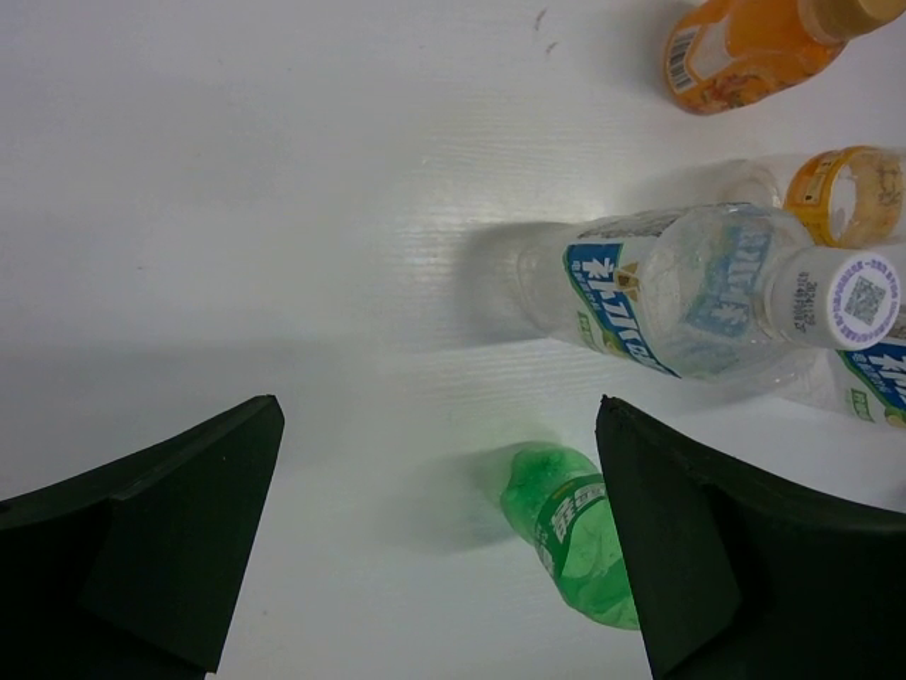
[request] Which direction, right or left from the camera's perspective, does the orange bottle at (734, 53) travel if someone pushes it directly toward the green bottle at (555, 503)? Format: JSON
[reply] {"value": "left"}
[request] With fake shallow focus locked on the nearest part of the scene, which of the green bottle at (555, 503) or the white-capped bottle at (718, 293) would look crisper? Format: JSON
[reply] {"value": "the white-capped bottle"}
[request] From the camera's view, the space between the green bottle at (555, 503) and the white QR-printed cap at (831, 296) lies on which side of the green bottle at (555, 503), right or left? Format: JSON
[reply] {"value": "right"}
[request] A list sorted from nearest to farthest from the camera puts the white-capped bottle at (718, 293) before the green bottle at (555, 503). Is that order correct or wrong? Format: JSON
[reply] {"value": "correct"}
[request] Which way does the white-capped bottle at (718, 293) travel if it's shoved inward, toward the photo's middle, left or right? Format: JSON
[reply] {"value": "left"}
